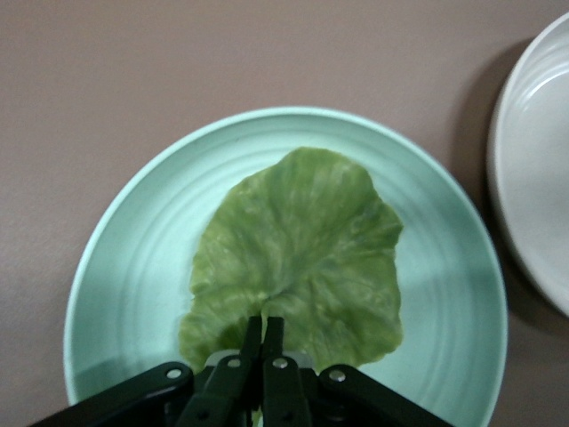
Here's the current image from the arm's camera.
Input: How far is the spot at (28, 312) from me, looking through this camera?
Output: ~6.2 inches
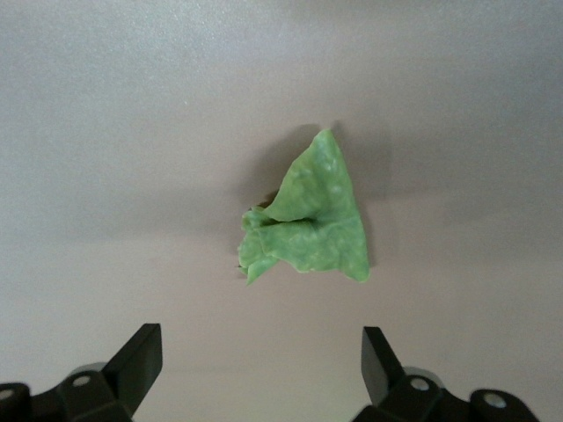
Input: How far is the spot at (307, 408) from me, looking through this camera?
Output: ~14.7 inches
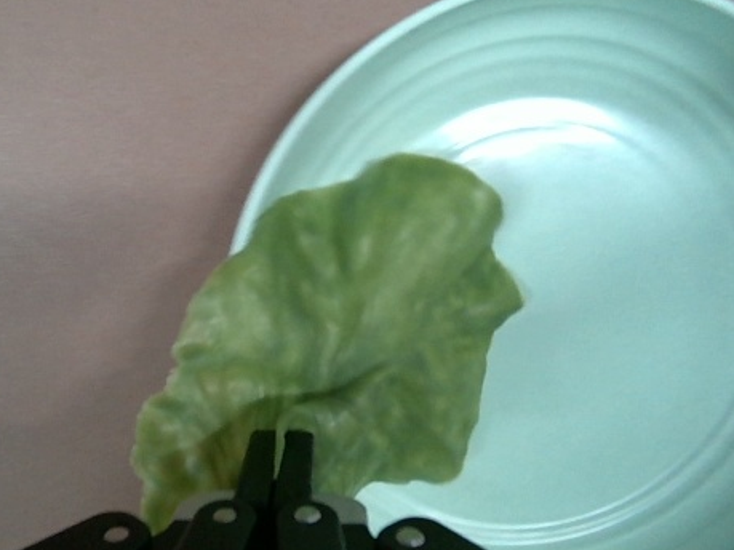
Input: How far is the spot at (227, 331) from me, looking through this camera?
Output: ~6.3 inches
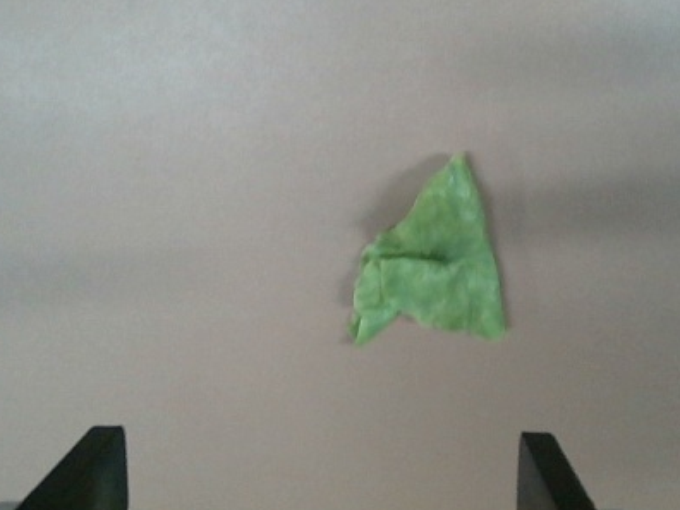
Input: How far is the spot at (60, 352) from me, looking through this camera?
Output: ~18.0 inches
